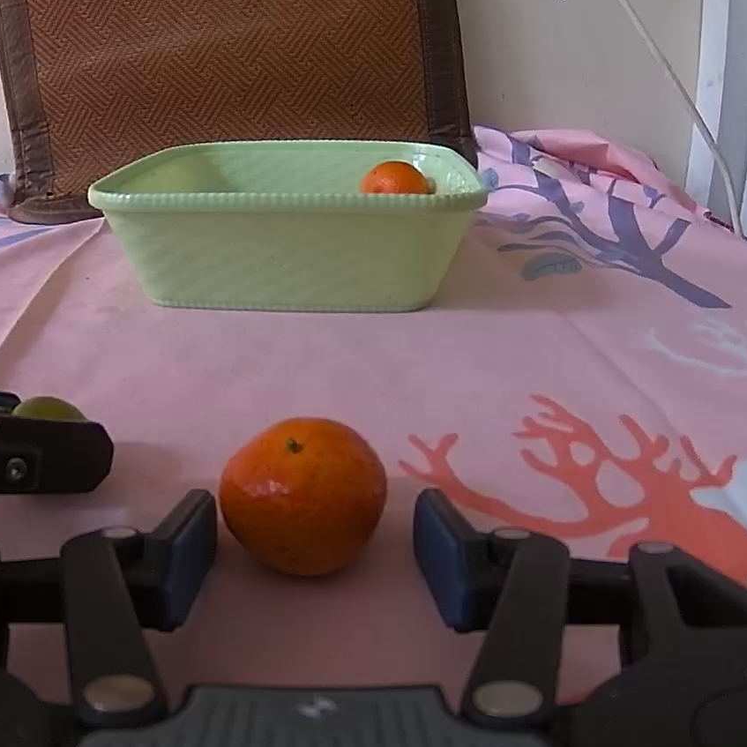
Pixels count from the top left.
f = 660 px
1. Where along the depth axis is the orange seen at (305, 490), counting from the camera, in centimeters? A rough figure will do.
13cm
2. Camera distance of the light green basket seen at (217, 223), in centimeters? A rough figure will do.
25cm
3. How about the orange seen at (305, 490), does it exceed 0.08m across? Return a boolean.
False
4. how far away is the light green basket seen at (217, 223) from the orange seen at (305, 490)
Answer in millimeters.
152mm
